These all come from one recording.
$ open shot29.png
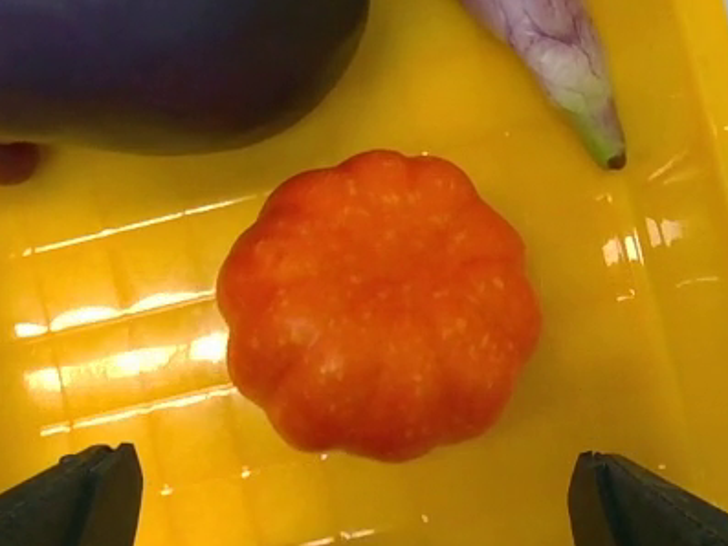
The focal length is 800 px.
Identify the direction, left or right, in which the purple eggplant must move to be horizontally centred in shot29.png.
Right.

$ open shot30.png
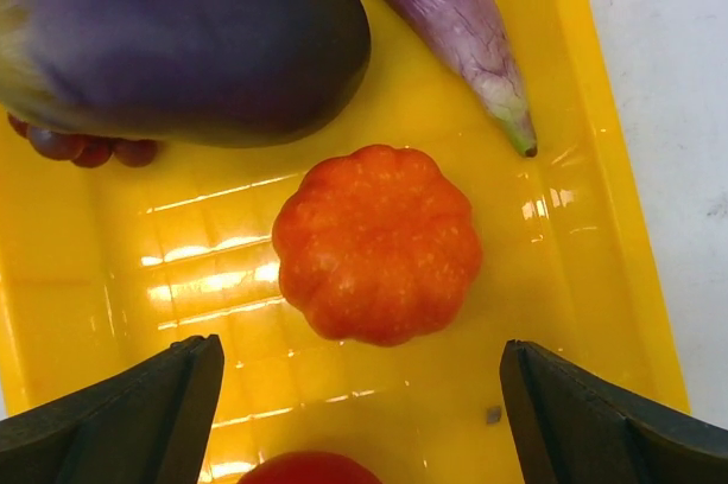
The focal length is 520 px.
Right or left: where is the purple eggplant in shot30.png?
Left.

